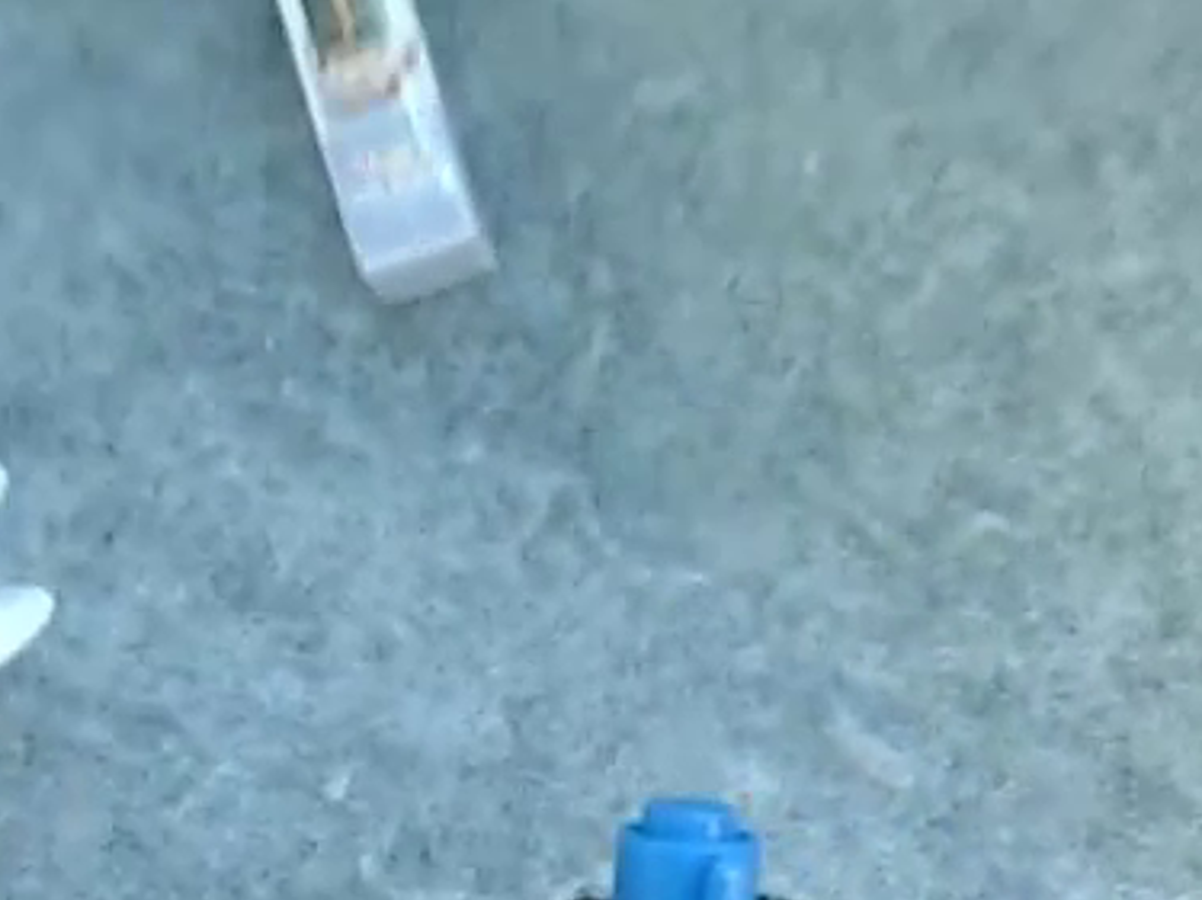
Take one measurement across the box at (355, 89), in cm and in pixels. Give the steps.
Physical size ≈ 1.7 cm
Endpoints: (307, 104), (433, 66)
Size in pixels = √((433 − 307)² + (104 − 66)²) = 132 px
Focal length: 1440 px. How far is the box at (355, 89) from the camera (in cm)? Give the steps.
Distance = focal length × physical size ÷ size in pixels = 1440 × 1.7 ÷ 132 = 18.5 cm
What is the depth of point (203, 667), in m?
0.194
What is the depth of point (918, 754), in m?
0.193
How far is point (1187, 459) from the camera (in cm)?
19.1
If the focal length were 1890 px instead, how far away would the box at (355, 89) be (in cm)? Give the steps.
Distance = focal length × physical size ÷ size in pixels = 1890 × 1.7 ÷ 132 = 24.3 cm
